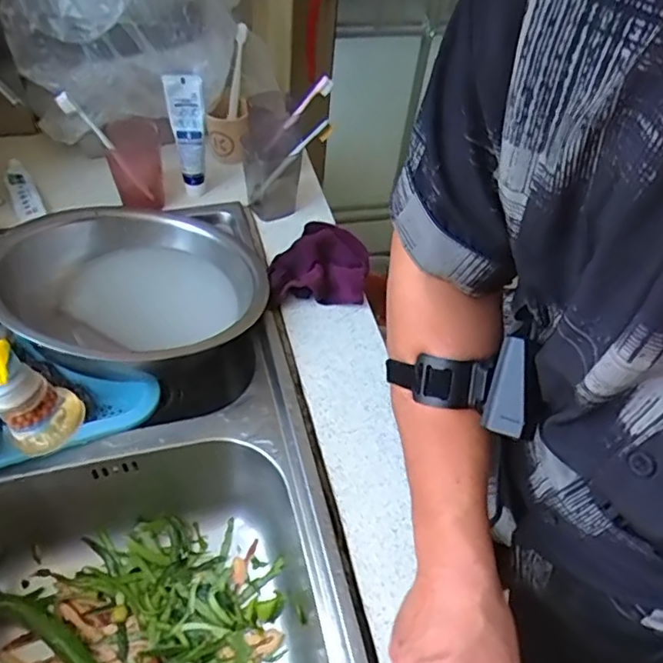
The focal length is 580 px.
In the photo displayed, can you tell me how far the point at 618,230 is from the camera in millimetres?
270

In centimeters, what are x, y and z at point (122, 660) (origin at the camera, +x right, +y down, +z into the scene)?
(-22.8, 36.0, 63.4)

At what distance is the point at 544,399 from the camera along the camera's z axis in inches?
15.66

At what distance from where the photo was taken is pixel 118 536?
2.245ft

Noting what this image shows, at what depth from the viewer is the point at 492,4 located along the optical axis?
279mm

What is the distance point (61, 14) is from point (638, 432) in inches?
31.14

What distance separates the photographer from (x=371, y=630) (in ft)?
1.610

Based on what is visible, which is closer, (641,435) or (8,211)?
(641,435)

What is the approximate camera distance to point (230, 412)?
2.069 feet

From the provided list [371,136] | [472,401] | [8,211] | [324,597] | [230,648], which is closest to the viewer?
[472,401]

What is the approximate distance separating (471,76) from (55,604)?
0.687 m

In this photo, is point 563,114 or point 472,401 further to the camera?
point 472,401

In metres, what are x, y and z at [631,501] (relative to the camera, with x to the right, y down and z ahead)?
(0.171, 0.097, 0.331)

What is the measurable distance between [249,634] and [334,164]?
116.3cm

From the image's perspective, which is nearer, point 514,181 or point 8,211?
point 514,181

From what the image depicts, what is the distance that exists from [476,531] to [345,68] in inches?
48.27

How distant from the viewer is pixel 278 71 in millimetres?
1083

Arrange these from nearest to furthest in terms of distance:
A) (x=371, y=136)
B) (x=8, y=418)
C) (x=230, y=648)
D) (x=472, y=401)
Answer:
(x=8, y=418) < (x=472, y=401) < (x=230, y=648) < (x=371, y=136)

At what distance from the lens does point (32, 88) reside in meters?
0.811

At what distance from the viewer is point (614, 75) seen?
9.61 inches

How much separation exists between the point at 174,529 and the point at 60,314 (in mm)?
304

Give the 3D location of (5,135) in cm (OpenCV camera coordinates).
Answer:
(-53.5, -32.2, 95.3)

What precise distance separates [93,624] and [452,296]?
0.552 metres
